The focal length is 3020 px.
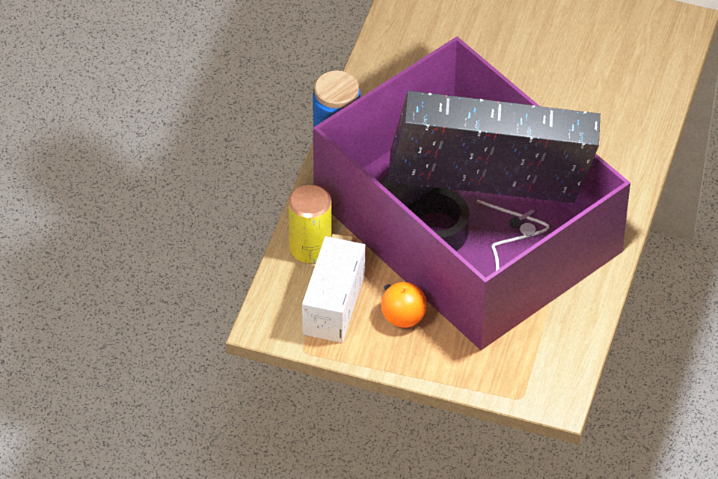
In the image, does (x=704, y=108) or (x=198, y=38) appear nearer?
(x=704, y=108)

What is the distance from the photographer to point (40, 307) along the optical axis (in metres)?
5.461

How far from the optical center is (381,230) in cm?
470.2

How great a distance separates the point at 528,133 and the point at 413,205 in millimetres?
337

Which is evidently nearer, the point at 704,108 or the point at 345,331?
the point at 345,331

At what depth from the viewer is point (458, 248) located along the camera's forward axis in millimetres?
4759

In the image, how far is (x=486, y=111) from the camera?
4.490m

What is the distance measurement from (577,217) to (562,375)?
0.243 metres

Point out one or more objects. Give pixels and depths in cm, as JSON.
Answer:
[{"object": "coin", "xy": [527, 229], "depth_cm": 478.3}]

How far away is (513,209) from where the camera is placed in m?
4.818

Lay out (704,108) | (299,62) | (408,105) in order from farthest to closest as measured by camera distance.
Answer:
(299,62), (704,108), (408,105)

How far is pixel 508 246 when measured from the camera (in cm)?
476.9

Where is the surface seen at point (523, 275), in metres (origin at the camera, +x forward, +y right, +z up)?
(4.583, 0.250, -0.054)

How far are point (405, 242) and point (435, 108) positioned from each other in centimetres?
26.5

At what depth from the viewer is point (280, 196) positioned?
562.9 centimetres

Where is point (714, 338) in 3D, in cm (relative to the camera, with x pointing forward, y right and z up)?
(542.7, 63.8, -17.8)

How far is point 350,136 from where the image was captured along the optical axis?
478.2 cm

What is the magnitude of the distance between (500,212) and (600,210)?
23.7 cm
